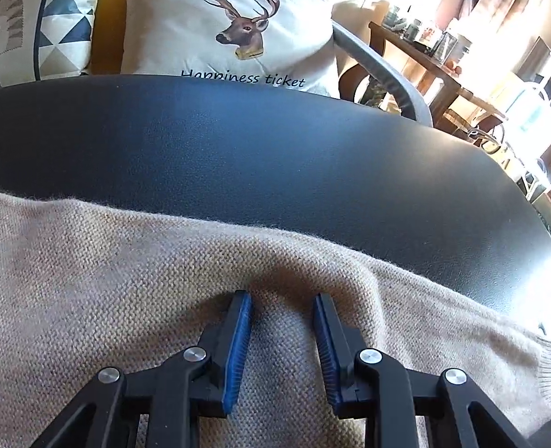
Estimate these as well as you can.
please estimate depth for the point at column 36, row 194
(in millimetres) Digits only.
115

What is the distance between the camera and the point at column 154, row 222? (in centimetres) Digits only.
12.8

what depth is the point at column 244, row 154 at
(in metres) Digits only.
0.181

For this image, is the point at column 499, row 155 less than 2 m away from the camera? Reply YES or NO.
YES

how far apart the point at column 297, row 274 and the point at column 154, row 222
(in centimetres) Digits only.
7.1

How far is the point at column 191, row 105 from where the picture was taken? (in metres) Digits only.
0.198

